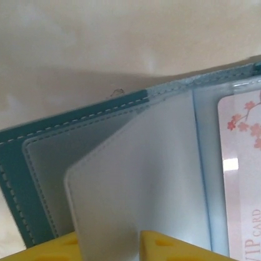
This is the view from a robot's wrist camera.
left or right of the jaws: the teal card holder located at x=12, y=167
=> Left
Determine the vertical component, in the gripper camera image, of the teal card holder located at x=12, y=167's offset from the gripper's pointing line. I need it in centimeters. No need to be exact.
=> Up 3 cm
